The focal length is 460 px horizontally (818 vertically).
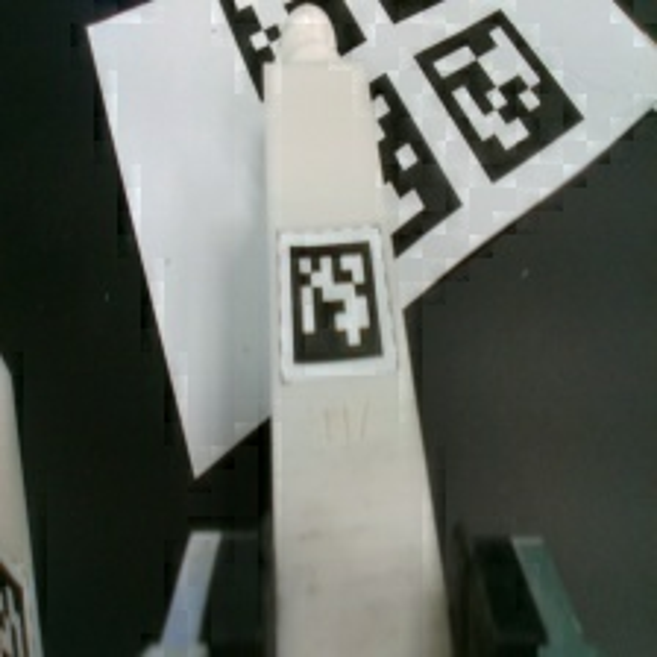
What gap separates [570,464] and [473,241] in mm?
50

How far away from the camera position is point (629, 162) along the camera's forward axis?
172mm

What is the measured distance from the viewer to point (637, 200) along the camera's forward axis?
16.5cm

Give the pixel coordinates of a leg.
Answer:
(347,324)

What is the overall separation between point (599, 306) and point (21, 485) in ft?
0.553

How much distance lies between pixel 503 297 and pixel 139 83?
5.57 inches

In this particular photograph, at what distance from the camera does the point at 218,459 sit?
12.4cm

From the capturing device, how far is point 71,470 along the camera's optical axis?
0.401ft

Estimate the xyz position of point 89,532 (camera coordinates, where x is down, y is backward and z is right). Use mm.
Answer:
(29, -117, -61)

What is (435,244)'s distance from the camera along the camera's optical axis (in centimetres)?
15.4

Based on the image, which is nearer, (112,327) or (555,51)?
(112,327)

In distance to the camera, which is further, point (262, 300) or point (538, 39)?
point (538, 39)

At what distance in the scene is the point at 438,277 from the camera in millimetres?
149

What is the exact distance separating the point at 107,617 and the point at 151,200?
8.0cm

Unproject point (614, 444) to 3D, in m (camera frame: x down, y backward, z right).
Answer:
(0.019, -0.129, 0.078)

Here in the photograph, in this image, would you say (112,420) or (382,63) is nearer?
(112,420)

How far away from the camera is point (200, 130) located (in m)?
0.172

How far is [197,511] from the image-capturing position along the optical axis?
0.119 meters
